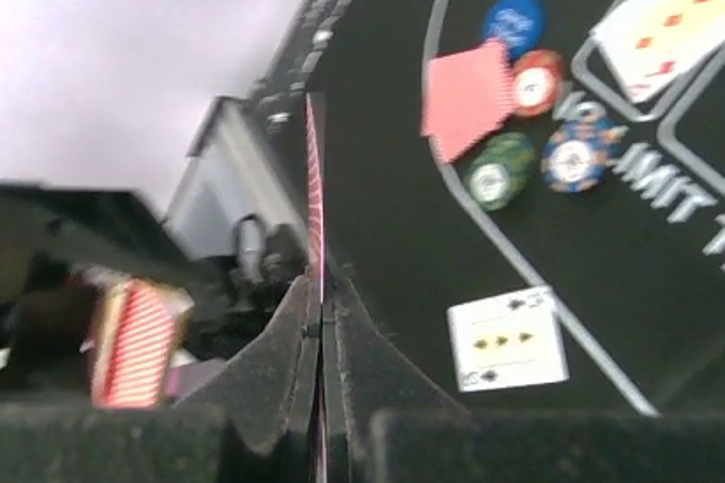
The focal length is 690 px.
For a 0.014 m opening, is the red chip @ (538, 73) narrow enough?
Nope.
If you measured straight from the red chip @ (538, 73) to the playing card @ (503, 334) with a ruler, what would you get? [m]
0.184 m.
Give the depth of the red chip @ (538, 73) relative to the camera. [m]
0.468 m.
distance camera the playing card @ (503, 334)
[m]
0.492 m.
